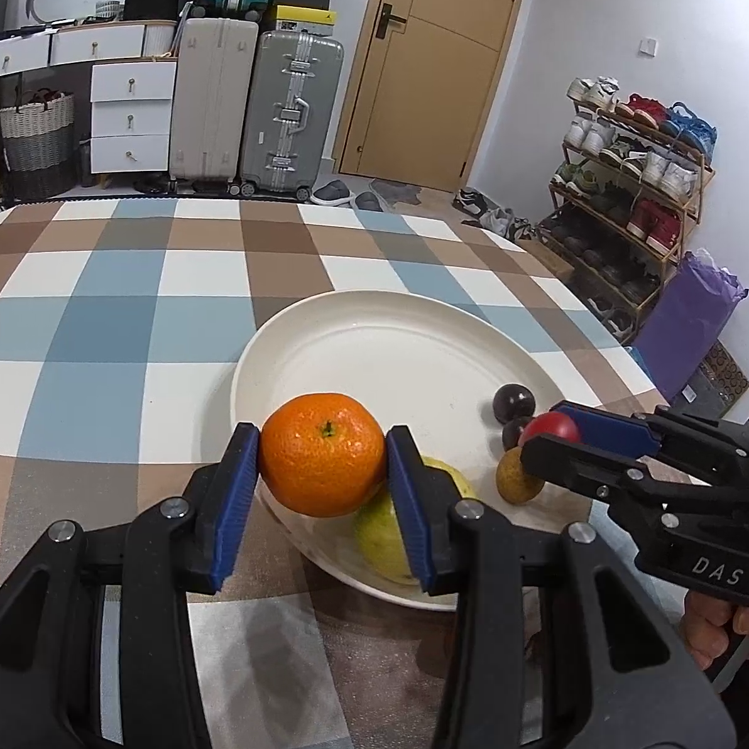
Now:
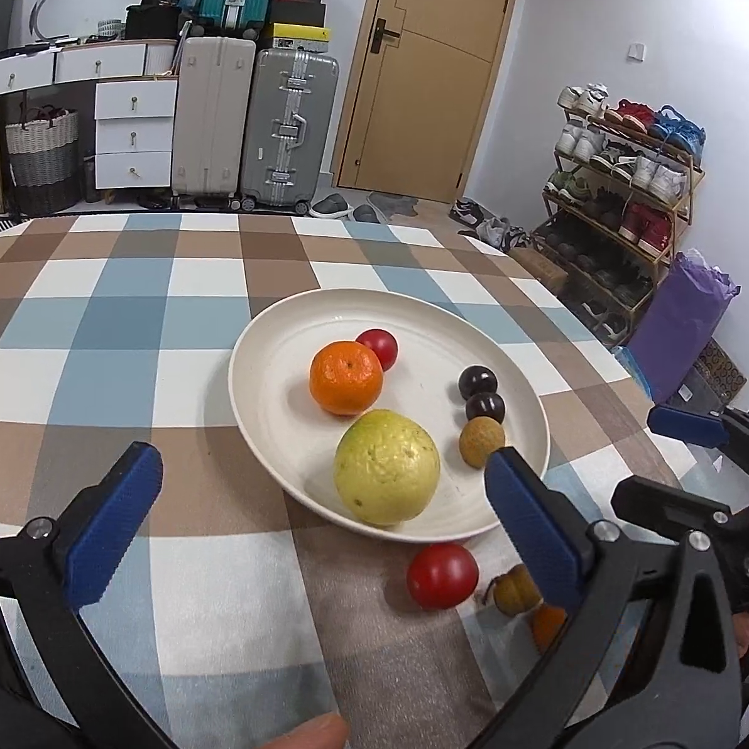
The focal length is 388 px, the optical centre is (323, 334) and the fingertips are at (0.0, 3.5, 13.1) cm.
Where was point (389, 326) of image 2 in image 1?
[414, 333]
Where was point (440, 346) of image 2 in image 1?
[471, 357]
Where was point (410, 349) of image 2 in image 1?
[438, 361]
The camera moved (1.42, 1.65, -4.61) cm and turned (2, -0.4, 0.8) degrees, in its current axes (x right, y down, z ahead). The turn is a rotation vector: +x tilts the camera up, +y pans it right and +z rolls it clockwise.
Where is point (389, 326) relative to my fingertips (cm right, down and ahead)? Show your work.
Match in image 1: (414, 333)
Lens distortion: small
Corrected for the turn = (414, 333) rotated by (-2, 0.4, -0.8) degrees = (417, 345)
Parallax in x = 417 − 389 = 28 px
Pixels from centre = 417 − 323 = 94 px
Depth = (focal length × move right − pixels from centre × move ahead) / parallax = (388 × 1.42 − 94 × (-4.61)) / 28 = (550.96 − (-433.34)) / 28 = 984.3 / 28 = 35.2 cm
Right of the camera = (x − centre x) × depth / focal length = (389 − 323) × 35.2 / 388 = 6.0 cm
Down from the camera = (y − centre y) × depth / focal length = (326 − 334) × 35.2 / 388 = -0.7 cm
From the fingertips = (right, down, depth) − fingertips = (6.0, -0.7, 35.2) − (0.0, 3.5, 13.1) = (6.0, -4.2, 22.1) cm
Would closing now pinch that exact spot? no
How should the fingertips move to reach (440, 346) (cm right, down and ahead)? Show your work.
Match in image 1: (471, 357)
Lens distortion: too large to triangulate
Depth ≈ 34.1 cm
Right of the camera ≈ 10.7 cm
Down from the camera ≈ 1.1 cm
From the fingertips = (right, down, depth) − fingertips = (10.7, 1.1, 34.1) − (0.0, 3.5, 13.1) = (10.7, -2.4, 21.0) cm
Would closing now pinch that exact spot? no
